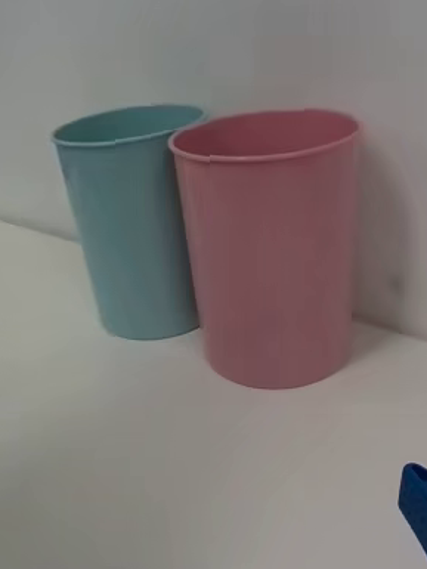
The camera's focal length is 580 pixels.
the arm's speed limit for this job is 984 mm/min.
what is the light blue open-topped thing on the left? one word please bin
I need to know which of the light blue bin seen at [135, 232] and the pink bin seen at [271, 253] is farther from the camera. The light blue bin lies farther out.
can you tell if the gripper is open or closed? can't tell from this view
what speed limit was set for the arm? the arm's speed limit is 984 mm/min.
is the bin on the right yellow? no, it's pink
